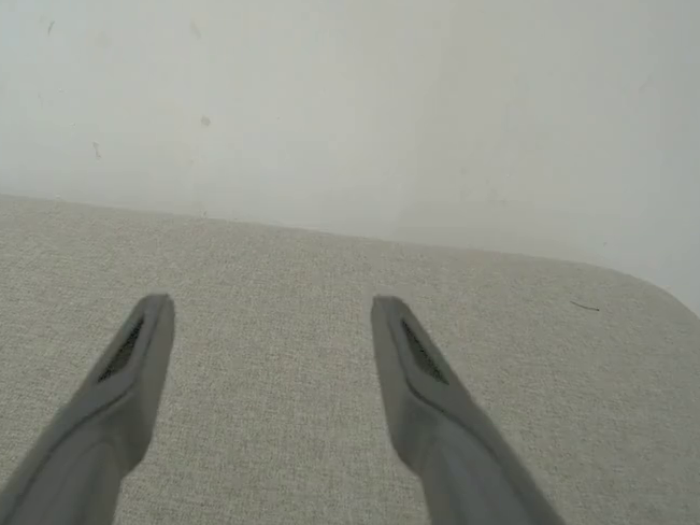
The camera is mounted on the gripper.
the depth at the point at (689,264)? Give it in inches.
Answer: 24.4
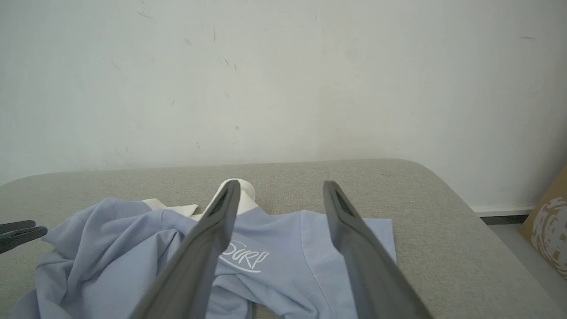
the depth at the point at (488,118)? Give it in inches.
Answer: 21.3
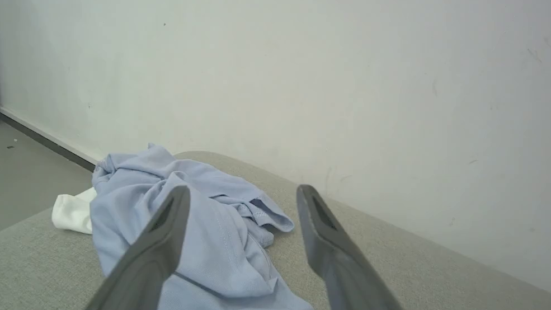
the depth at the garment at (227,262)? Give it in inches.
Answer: 10.1
